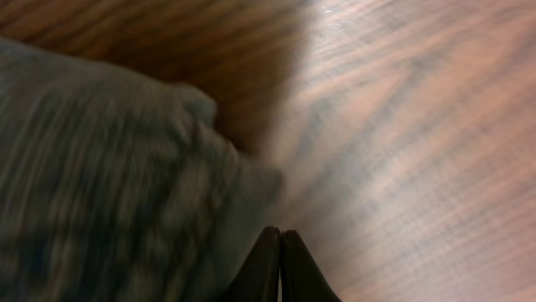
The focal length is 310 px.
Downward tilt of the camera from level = 67°
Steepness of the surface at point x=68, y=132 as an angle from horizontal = 3°
